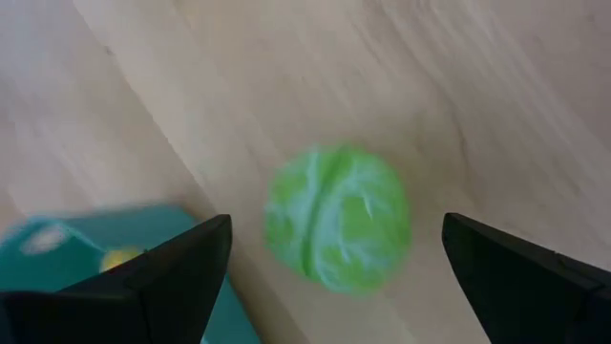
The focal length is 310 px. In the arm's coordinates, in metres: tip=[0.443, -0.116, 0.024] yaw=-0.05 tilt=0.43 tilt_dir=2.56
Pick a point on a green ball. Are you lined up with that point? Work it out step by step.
Green ball: at (338, 235)
Spot straight below the gripper: (336, 226)
Offset right in the image ~ 0.005 m
Offset up in the image ~ 0.001 m
Image right, in the arm's axes = (cos(yaw), sin(yaw)) = (cos(-0.05), sin(-0.05)) = (0.999, -0.050)
Image up, in the arm's axes = (-sin(yaw), cos(yaw)) = (0.050, 0.999)
Move = offset right * image right + offset up * image up = 0.005 * (0.999, -0.050) + 0.001 * (0.050, 0.999) = (0.005, 0.001) m
Goal = tip + move = (0.443, -0.116) + (0.005, 0.001) = (0.448, -0.115) m
Length of the move = sqrt(0.005**2 + 0.001**2) = 0.005 m
Lined up (within 0.02 m)? 0.005 < 0.02, so yes
